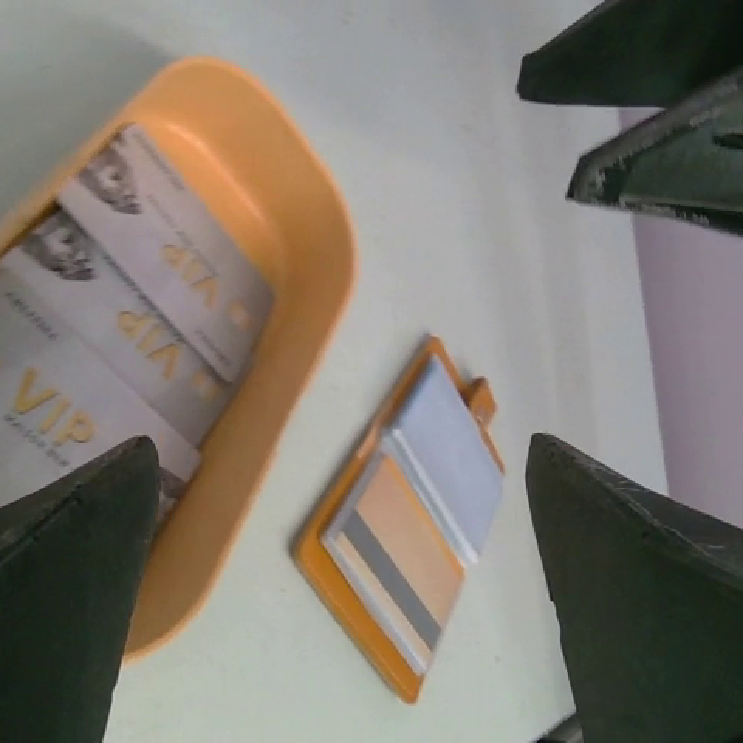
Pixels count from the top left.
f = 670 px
**Question:** With 32 centimetres more along my pointing direction, would I still be short of the orange-tan rimmed tray @ x=220, y=127?
**Answer:** No

